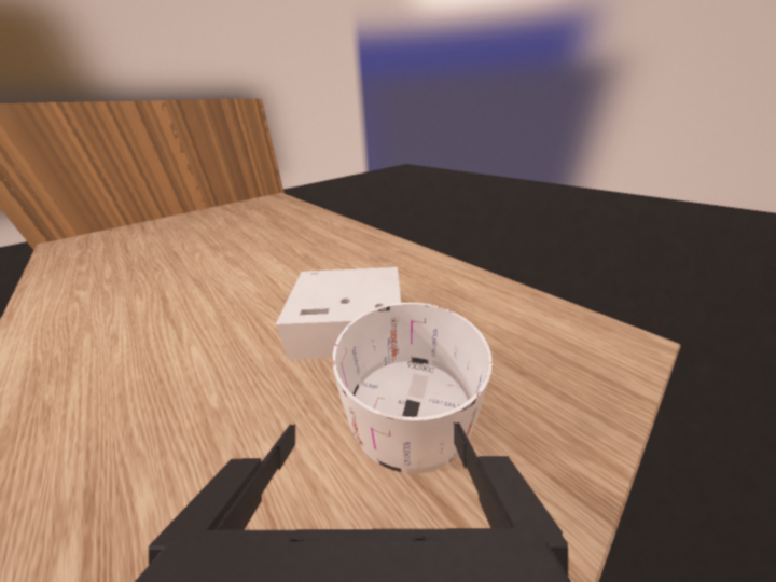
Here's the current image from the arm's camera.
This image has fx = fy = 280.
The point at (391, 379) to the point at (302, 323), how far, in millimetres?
~116 millimeters.
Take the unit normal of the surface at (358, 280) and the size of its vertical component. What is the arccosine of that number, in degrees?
~0°.
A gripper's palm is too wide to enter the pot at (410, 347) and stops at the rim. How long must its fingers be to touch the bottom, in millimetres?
~80 millimeters.
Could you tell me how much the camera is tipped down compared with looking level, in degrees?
~33°.
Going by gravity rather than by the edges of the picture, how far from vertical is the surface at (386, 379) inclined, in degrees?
~90°.
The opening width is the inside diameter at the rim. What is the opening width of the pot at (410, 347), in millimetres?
~125 millimeters.
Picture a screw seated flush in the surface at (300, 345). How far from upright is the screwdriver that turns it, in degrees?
~90°.
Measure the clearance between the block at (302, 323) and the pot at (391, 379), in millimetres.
~7 millimeters.
